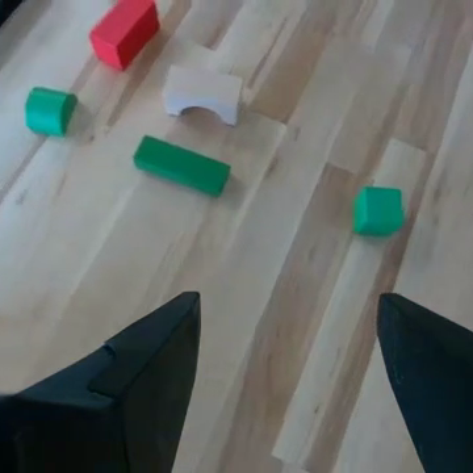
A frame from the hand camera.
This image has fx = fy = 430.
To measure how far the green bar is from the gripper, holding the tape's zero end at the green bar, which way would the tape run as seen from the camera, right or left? right
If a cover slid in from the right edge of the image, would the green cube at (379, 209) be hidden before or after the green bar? before
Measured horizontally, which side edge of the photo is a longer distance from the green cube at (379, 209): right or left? left
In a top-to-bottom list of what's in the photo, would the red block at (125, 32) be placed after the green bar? no
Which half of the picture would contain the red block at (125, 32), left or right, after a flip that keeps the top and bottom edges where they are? right
